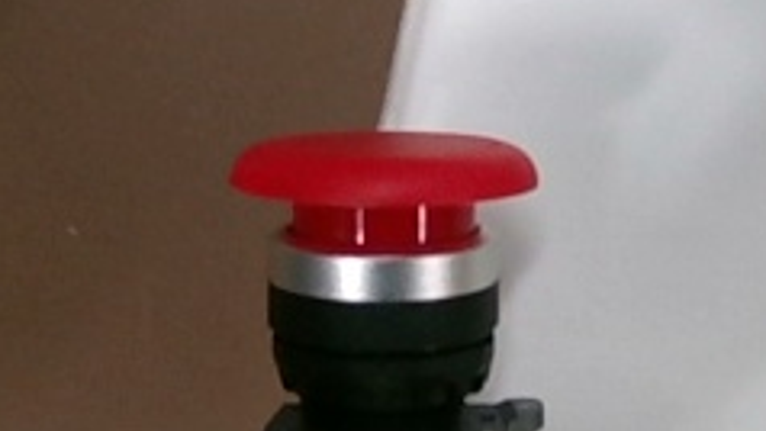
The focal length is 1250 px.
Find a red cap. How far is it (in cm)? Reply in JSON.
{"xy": [374, 191], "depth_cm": 14.8}
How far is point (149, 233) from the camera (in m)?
0.351
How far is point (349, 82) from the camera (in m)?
0.348
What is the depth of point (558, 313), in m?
0.213
